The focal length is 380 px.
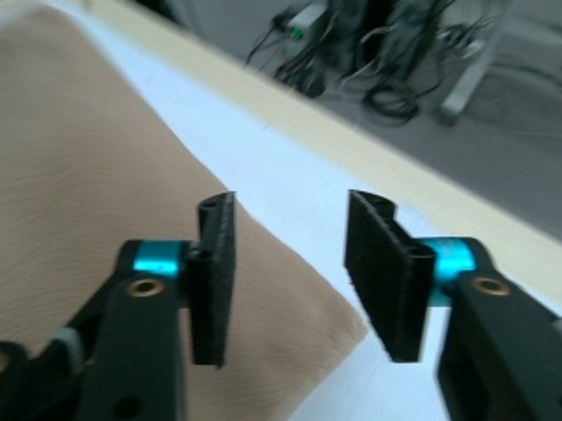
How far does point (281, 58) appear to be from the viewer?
5.720ft

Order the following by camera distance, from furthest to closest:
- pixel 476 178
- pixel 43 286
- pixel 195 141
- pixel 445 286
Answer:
pixel 476 178 → pixel 195 141 → pixel 43 286 → pixel 445 286

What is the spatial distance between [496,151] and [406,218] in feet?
4.291

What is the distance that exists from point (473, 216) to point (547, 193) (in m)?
1.207

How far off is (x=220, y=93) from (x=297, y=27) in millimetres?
1337

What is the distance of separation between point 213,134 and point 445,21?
1.839 meters

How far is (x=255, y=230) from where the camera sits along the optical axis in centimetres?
28.0

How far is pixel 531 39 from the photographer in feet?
6.490

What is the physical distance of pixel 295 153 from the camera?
35.6 centimetres

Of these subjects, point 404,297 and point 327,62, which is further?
point 327,62

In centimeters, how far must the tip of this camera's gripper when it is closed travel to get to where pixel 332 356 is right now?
14.3

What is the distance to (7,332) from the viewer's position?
0.213m

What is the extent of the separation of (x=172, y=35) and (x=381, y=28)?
1.245 meters

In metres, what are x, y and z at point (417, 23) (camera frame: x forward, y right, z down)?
(1.470, 0.509, -0.705)

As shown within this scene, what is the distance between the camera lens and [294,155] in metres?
0.353

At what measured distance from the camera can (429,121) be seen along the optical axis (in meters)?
1.502

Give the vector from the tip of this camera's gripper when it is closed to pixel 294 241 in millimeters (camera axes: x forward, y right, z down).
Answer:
(182, 9, 17)

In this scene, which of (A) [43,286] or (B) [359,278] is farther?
(A) [43,286]

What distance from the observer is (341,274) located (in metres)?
0.281

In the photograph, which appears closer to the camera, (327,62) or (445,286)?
(445,286)

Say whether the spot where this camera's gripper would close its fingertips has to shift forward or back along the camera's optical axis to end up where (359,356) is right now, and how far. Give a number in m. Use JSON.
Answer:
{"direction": "forward", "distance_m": 0.132}

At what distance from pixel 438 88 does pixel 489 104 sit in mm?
206

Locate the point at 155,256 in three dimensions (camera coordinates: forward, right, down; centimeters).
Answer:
(7.6, -2.6, 0.9)

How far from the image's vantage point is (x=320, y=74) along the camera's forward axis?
1.599 meters

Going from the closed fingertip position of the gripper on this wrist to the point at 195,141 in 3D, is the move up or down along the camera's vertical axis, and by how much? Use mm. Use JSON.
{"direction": "up", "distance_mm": 71}

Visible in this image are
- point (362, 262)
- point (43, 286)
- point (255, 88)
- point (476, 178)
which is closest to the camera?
point (362, 262)

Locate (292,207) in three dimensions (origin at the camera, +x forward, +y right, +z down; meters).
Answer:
(0.315, 0.009, -0.002)
